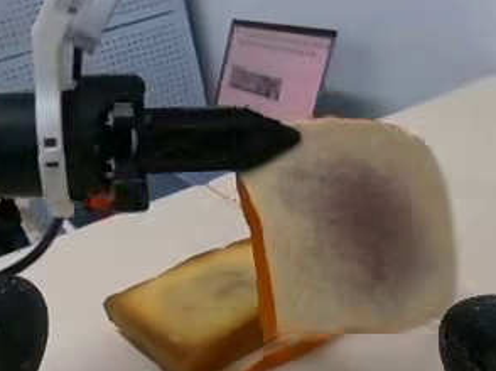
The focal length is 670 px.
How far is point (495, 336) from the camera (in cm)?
8.7
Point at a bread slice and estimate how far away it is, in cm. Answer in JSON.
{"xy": [348, 213], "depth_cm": 33.1}
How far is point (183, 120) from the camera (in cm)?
30.2
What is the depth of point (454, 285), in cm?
34.0
